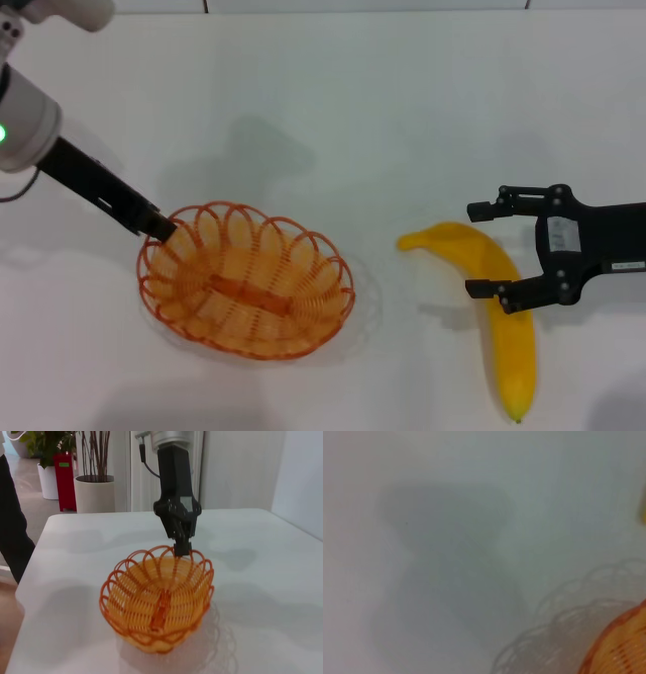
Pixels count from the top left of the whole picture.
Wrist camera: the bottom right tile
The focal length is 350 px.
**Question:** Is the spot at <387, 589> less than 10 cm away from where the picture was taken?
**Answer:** no

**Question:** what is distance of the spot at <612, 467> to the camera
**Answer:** 36.5 cm

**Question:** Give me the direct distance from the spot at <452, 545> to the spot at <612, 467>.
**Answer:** 19.2 cm

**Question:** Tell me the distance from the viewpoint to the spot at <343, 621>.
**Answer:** 24.9 cm

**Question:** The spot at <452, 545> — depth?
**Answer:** 29.1 cm

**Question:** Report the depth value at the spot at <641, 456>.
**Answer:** 38.0 cm

